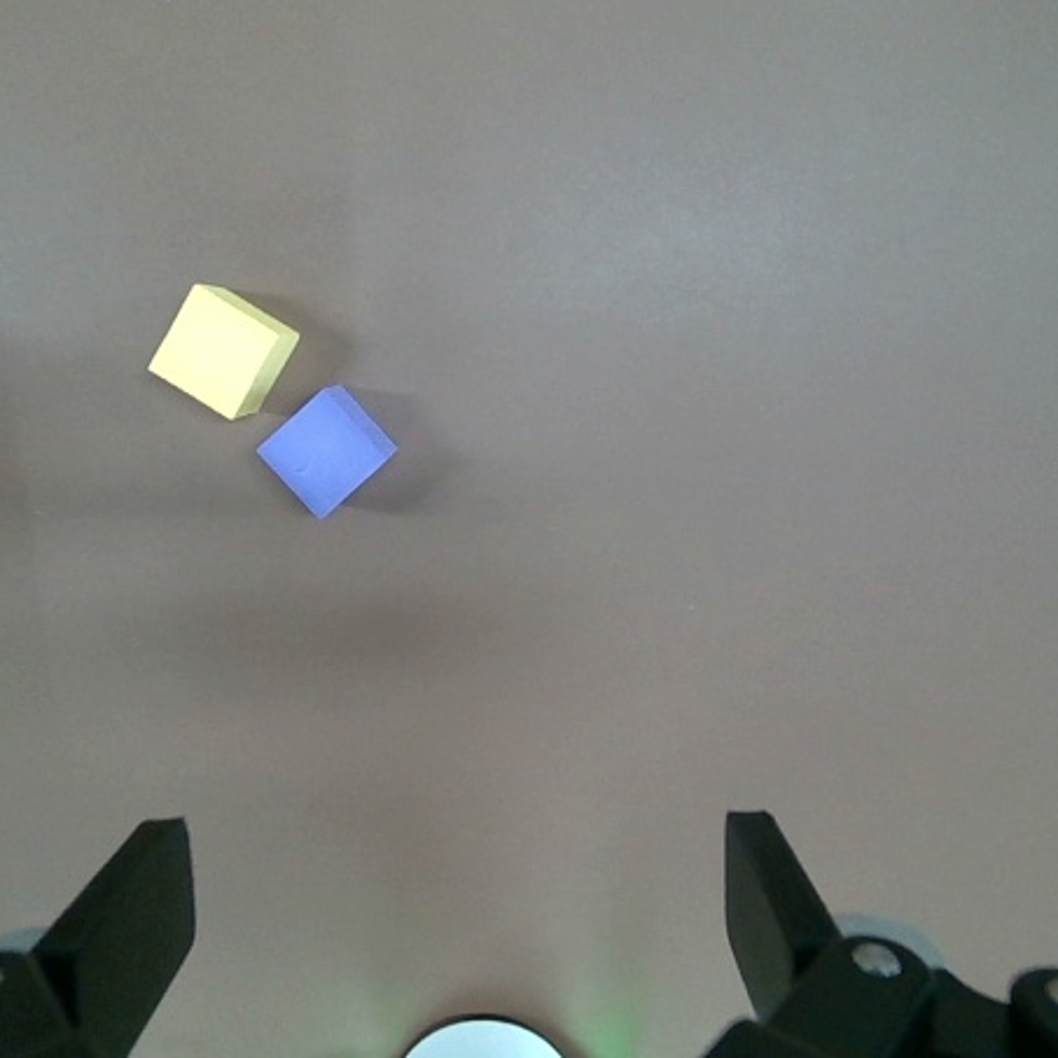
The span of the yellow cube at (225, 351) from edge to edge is 7 centimeters.
